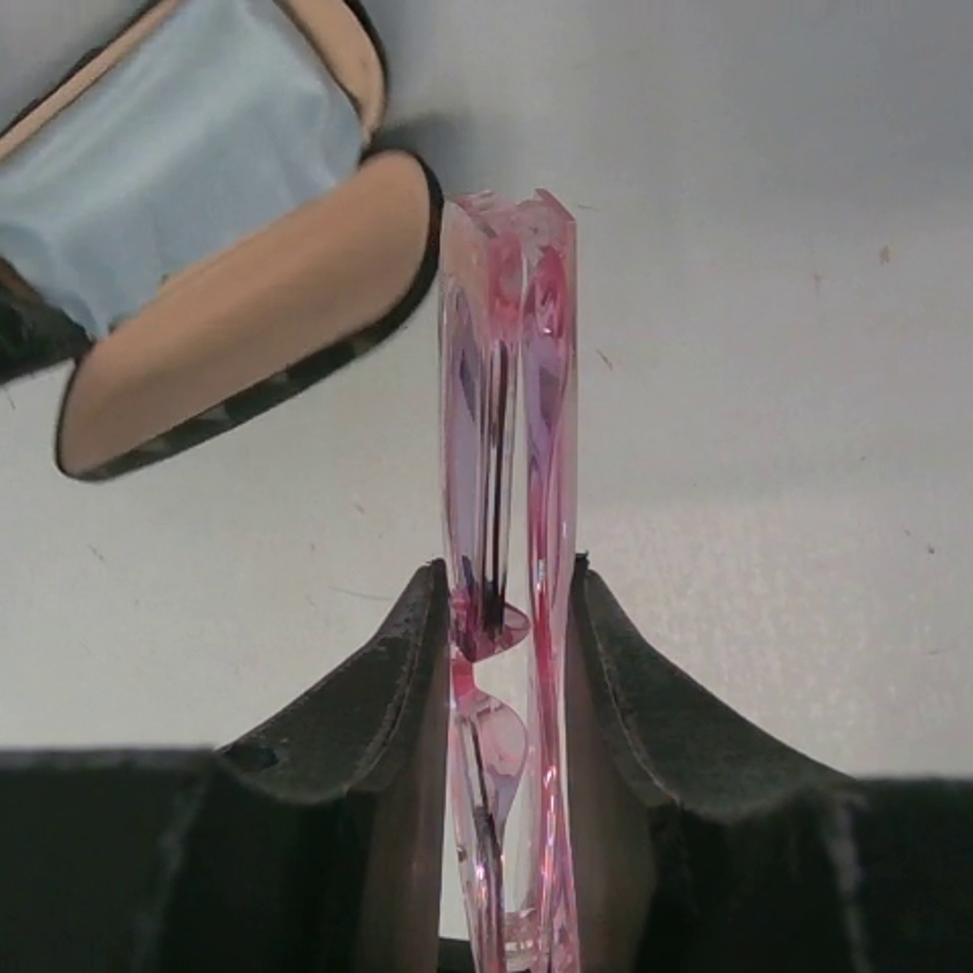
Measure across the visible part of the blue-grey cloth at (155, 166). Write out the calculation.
Physical span: about 6.1 cm
Edges: (89, 90), (224, 246)
Span in pixels = sqrt((224 - 89)^2 + (246 - 90)^2) = 206 px
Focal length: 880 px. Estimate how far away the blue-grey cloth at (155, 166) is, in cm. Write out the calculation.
Distance from the camera = focal length * physical span / span in pixels = 880 * 6.1 / 206 = 26.1 cm
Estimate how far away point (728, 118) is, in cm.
21.6
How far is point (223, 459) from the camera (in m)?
0.310
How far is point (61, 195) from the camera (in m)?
0.278
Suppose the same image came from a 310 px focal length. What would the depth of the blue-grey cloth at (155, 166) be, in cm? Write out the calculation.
Distance from the camera = focal length * physical span / span in pixels = 310 * 6.1 / 206 = 9.2 cm
